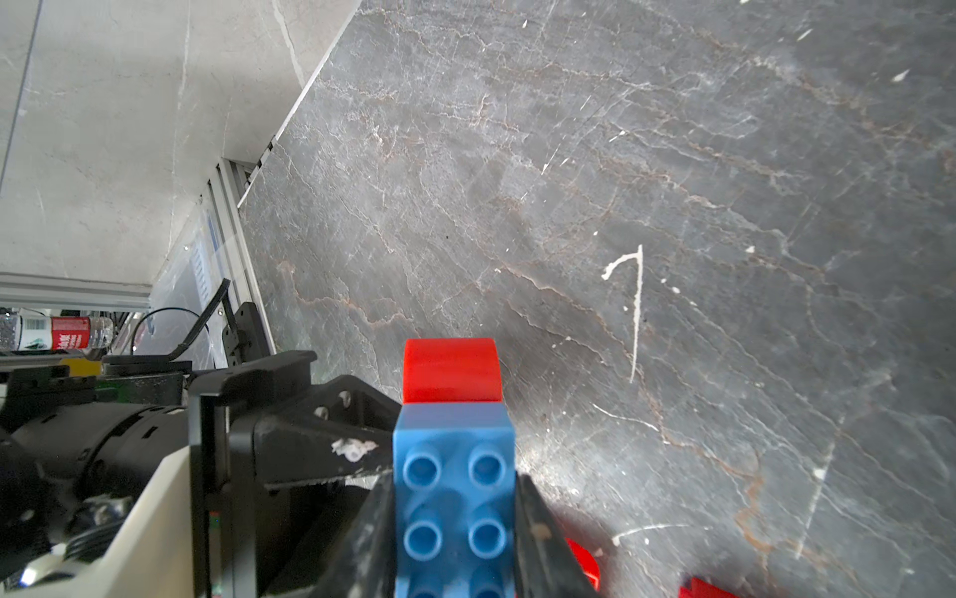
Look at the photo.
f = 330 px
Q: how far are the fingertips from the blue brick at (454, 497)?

1.7 cm.

